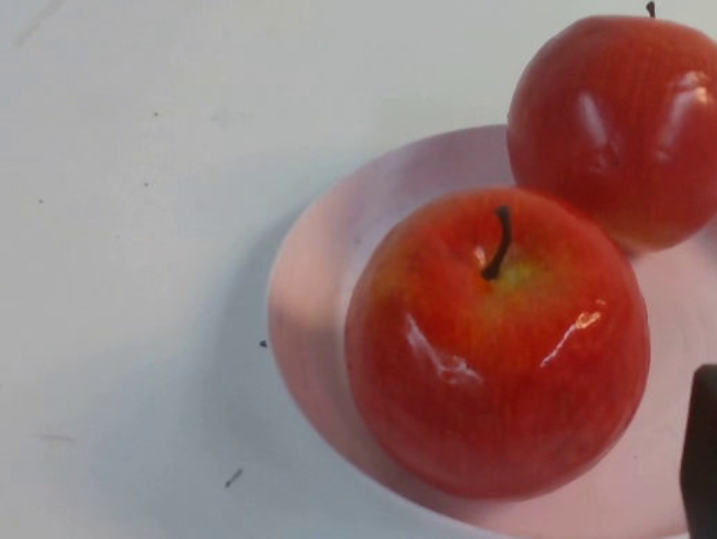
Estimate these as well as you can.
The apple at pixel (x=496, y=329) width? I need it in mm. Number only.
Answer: 76
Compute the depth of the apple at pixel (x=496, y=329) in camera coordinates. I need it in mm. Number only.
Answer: 189
